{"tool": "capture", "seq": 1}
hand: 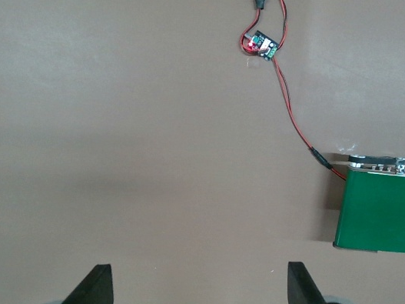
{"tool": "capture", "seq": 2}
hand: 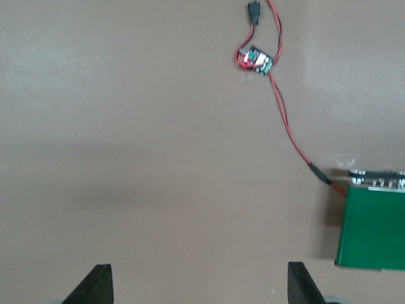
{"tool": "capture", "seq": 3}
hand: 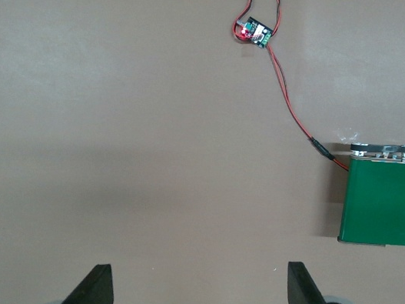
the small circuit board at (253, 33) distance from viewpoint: 523 mm
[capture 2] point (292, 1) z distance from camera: 528 mm
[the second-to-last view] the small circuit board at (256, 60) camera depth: 537 mm
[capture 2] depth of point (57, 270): 621 mm
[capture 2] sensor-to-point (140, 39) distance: 551 mm
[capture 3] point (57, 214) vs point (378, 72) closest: point (378, 72)
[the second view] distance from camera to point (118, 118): 573 mm
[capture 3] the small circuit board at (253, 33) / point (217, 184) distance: 284 mm
